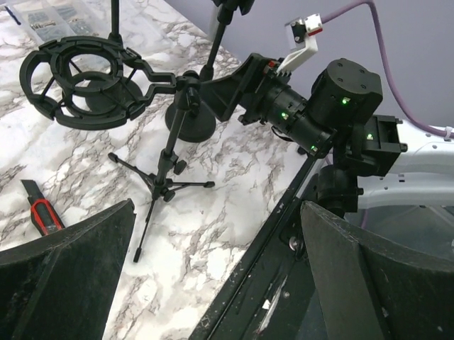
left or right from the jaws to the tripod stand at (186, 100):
left
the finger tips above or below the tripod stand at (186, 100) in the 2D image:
below
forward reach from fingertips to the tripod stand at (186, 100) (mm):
134
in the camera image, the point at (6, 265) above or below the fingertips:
below
